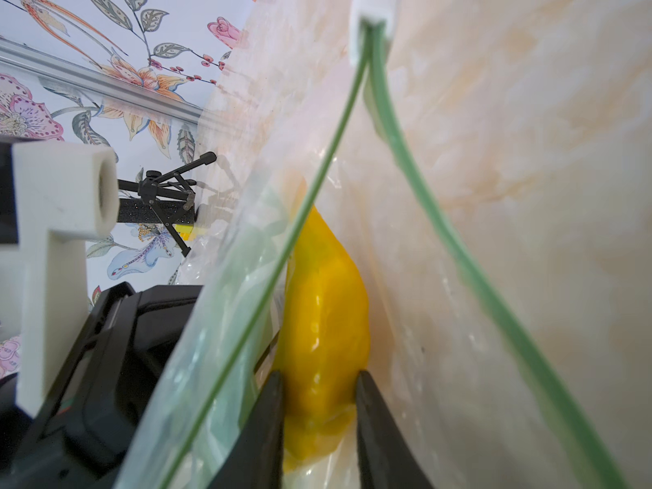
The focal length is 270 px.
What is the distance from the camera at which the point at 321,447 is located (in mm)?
89

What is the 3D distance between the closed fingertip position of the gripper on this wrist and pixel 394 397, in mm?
27

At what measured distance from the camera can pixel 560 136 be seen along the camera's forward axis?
6.9 cm

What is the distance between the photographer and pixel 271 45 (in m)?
0.258

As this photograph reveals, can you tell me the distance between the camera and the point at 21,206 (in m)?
0.078

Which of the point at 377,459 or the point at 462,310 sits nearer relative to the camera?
the point at 377,459

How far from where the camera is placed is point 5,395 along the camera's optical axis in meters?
0.102

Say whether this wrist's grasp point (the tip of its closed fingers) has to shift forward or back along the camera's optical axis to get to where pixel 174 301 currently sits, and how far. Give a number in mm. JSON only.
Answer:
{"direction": "forward", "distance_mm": 25}

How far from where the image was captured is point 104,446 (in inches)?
3.18

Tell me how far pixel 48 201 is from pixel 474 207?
0.128 meters

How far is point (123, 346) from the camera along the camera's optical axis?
0.323ft

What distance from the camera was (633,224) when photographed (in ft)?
0.190

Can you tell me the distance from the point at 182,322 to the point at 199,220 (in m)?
0.392

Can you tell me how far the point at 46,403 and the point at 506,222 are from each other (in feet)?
0.486

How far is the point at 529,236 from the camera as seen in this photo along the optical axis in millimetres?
73

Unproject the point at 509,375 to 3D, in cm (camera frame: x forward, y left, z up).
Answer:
(7.5, -4.9, -3.3)

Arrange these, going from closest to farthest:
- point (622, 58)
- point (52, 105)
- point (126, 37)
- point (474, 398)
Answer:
point (622, 58) < point (474, 398) < point (126, 37) < point (52, 105)

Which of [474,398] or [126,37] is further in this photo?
[126,37]

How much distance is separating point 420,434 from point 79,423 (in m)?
0.102

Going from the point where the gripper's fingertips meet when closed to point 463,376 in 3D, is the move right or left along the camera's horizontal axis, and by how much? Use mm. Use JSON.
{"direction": "right", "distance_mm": 41}

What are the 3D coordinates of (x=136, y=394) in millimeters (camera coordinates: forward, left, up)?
(92, 62, -46)

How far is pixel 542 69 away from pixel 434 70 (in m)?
0.038

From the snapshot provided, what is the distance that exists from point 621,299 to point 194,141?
78.1 centimetres

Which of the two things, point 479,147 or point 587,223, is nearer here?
point 587,223

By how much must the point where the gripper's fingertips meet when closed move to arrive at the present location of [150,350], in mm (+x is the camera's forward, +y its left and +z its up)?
(6, 66, 11)

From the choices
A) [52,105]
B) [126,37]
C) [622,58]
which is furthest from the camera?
[52,105]

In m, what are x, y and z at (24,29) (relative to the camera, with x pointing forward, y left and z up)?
(0.450, 0.513, 0.342)
